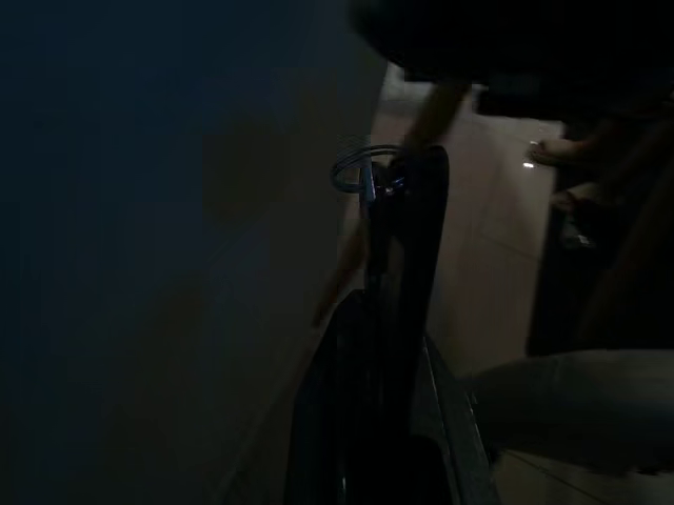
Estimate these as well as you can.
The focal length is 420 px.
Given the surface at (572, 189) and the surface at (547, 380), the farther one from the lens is the surface at (572, 189).
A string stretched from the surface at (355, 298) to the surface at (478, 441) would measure 0.040 metres.
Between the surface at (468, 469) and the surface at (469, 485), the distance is 0.002 metres.
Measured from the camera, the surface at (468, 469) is 0.064 metres away.
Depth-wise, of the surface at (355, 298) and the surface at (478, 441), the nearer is the surface at (478, 441).
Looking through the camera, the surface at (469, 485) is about 0.063 metres away.
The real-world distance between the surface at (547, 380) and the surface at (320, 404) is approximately 0.342 metres.
